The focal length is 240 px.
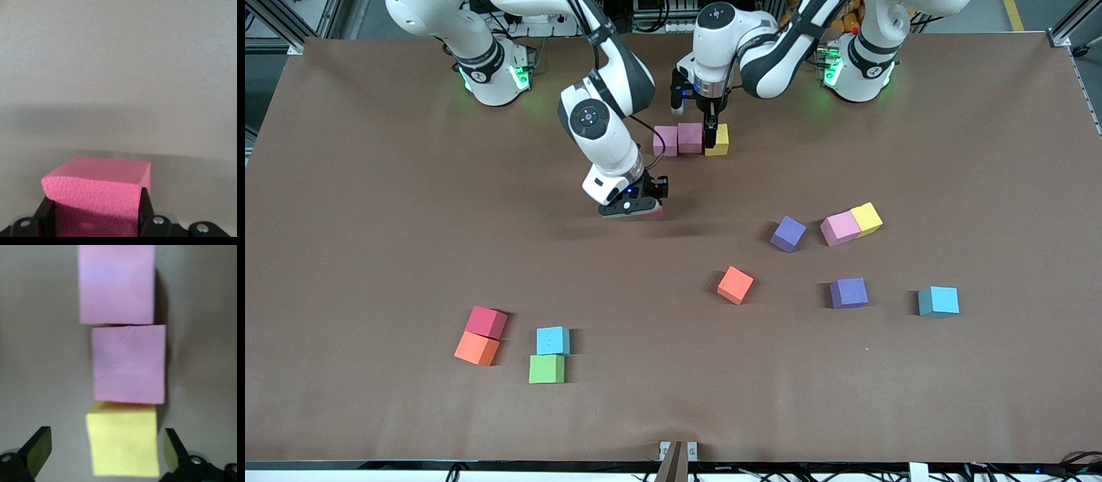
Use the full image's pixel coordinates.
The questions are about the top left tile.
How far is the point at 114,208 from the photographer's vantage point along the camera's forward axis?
12.4 cm

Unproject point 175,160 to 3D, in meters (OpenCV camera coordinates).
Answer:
(0.056, 0.041, 0.238)

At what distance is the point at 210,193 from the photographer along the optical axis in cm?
23.7

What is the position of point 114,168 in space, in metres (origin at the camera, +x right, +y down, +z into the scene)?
(-0.003, 0.032, 0.156)

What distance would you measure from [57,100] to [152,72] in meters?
0.102

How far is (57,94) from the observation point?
250mm

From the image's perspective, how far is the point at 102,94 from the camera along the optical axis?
0.792 feet

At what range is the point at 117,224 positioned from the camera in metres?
0.124

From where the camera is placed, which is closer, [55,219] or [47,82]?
[55,219]

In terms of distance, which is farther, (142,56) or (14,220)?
(14,220)

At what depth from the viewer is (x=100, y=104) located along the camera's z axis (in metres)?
0.243

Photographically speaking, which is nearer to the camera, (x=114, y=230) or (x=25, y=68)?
(x=114, y=230)

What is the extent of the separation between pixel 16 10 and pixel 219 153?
25.0 centimetres

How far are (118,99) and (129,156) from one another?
5.8cm

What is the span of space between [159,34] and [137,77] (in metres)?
0.045

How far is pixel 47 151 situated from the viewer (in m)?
0.263

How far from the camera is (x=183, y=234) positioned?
0.371 feet

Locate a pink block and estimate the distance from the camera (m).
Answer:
[97, 199], 0.126 m
